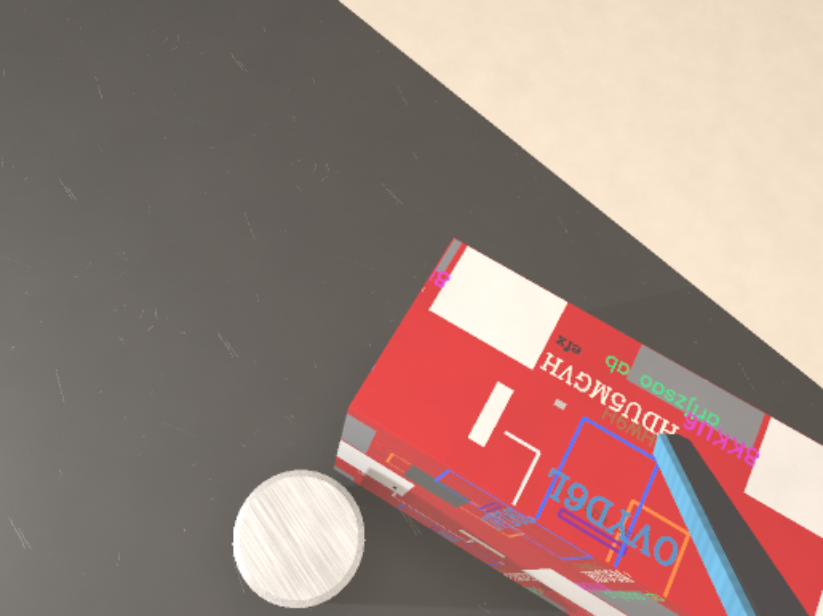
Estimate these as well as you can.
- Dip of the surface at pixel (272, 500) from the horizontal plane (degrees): 0
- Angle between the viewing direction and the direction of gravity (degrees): 22
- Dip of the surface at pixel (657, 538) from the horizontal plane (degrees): 0
